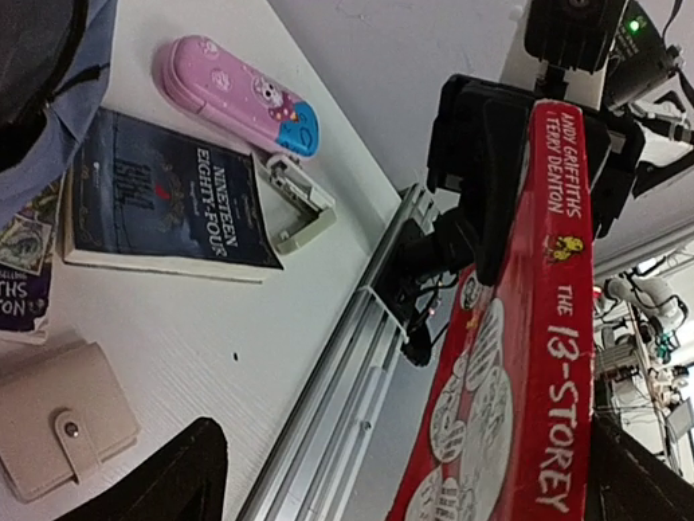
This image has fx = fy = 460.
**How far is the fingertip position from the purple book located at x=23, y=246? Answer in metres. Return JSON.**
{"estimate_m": 0.292}

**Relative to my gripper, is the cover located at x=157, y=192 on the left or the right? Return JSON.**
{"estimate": "left"}

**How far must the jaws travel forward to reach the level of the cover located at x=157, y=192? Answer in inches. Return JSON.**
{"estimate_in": 10.6}

